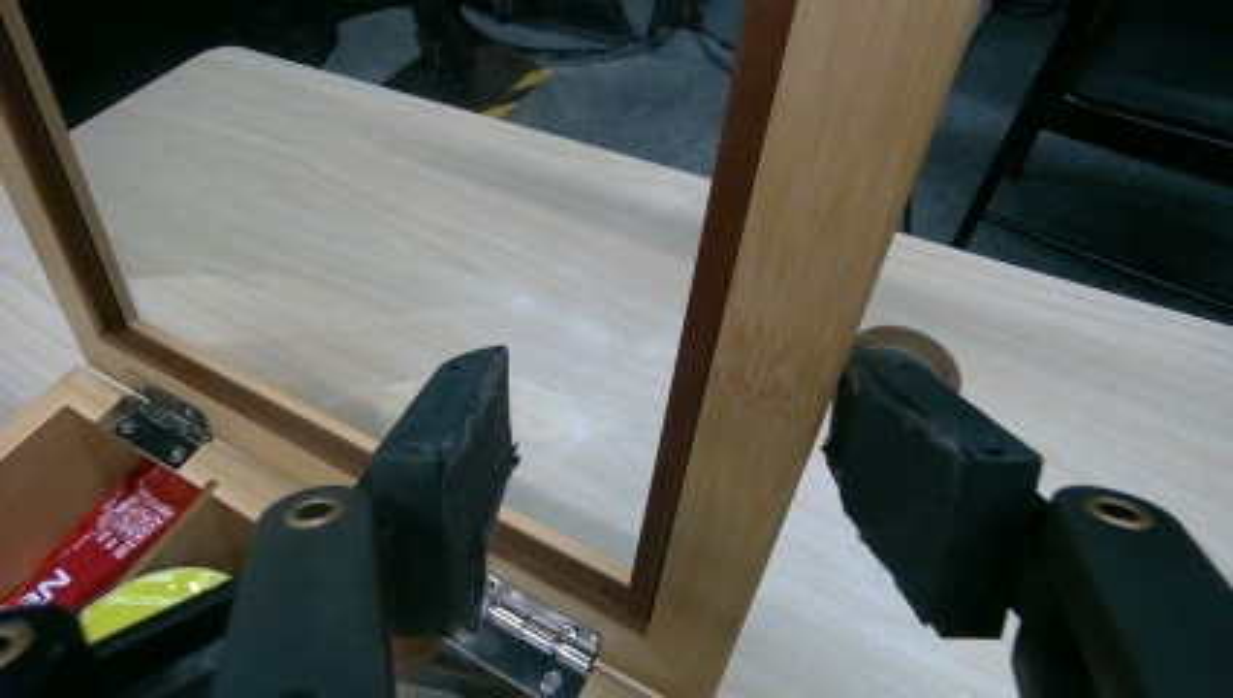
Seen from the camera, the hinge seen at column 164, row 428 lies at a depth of 7.8 inches.
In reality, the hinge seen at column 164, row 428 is 0.7 inches wide.
